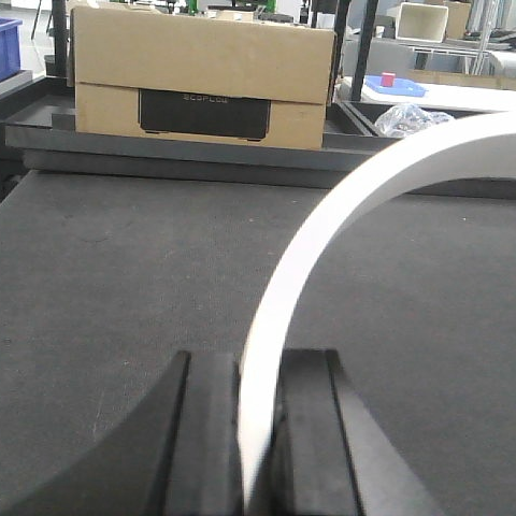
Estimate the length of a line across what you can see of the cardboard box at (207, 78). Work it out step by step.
Actual span ≈ 45.9 cm
Edge pixels: (75, 68), (328, 89)
Span in the image = sqrt((328 - 75)^2 + (89 - 68)^2) = 254 px
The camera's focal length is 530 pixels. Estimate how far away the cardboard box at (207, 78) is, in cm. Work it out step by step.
Distance from the camera = focal length * actual span / span in the image = 530 * 45.9 / 254 = 95.8 cm
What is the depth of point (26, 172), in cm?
142.4
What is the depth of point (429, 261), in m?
0.811
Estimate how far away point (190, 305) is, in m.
0.645
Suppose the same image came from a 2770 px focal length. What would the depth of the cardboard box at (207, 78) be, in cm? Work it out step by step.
Distance from the camera = focal length * actual span / span in the image = 2770 * 45.9 / 254 = 500.6 cm
